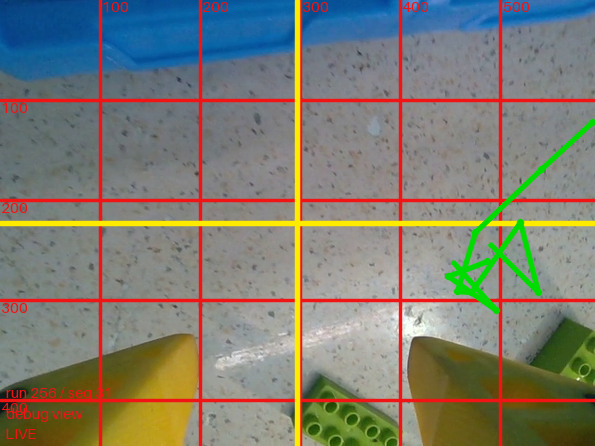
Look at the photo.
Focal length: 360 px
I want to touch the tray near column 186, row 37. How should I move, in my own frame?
4.5 centimetres left, 7.3 centimetres up and 8.5 centimetres forward to reach the tray near column 186, row 37.
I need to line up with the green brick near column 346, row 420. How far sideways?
2.6 centimetres right.
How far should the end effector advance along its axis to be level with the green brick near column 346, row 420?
About 6.7 centimetres.
